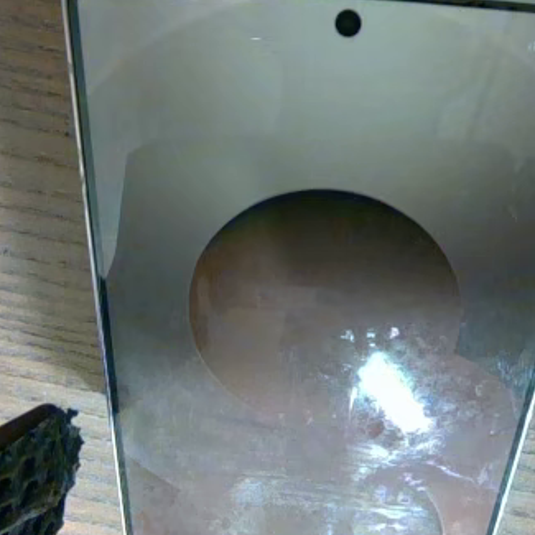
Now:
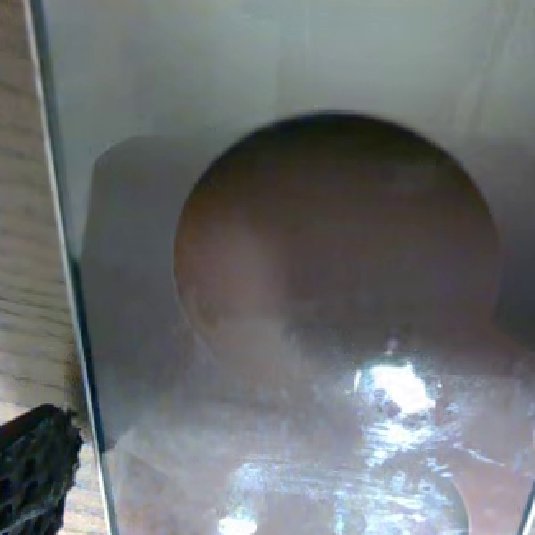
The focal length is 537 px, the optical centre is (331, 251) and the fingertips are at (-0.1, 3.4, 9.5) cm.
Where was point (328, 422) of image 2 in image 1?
[318, 442]
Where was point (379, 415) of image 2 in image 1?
[362, 436]
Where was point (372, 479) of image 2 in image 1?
[357, 493]
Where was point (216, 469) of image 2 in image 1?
[221, 484]
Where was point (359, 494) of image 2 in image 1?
[346, 506]
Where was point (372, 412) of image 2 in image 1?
[357, 433]
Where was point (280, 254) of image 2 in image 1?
[279, 299]
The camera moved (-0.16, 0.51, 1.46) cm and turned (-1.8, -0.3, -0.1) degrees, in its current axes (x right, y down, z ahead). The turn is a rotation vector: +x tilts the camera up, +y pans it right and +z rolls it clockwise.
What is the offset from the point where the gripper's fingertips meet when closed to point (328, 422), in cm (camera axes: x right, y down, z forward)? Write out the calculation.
In image 1: (318, 442)
Lens distortion: small
Corrected for the turn = (318, 442) rotated by (1.8, 0.3, 0.1) degrees = (321, 423)
Shift in x = 321 - 328 = -7 px, too small to triangulate
Depth by eye: about 8.9 cm
Right of the camera = (x - centre x) * depth / focal length = (328 - 331) * 8.9 / 537 = 0.0 cm
Down from the camera = (y - centre y) * depth / focal length = (422 - 251) * 8.9 / 537 = 2.8 cm
Offset = (right, down, depth) - fingertips = (0.0, 2.8, 8.9) - (-0.1, 3.4, 9.5) = (0.1, -0.6, -0.6) cm
Between the fingers? yes
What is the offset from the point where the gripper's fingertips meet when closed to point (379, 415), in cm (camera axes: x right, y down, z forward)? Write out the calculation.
In image 1: (362, 436)
Lens distortion: small
Corrected for the turn = (362, 436) rotated by (1.8, 0.3, 0.1) degrees = (364, 417)
Shift in x = 364 - 379 = -15 px
Pixels from centre = 364 - 331 = 33 px
Depth = (focal length * move right - pixels from centre * move ahead) / shift = (537 * (-0.16) - 33 * 1.46) / (-15) = (-85.92 - 48.18) / (-15) = -134.1 / (-15) = 8.9 cm
Right of the camera = (x - centre x) * depth / focal length = (379 - 331) * 8.9 / 537 = 0.8 cm
Down from the camera = (y - centre y) * depth / focal length = (415 - 251) * 8.9 / 537 = 2.7 cm
Offset = (right, down, depth) - fingertips = (0.8, 2.7, 8.9) - (-0.1, 3.4, 9.5) = (0.9, -0.7, -0.6) cm
Between the fingers? yes
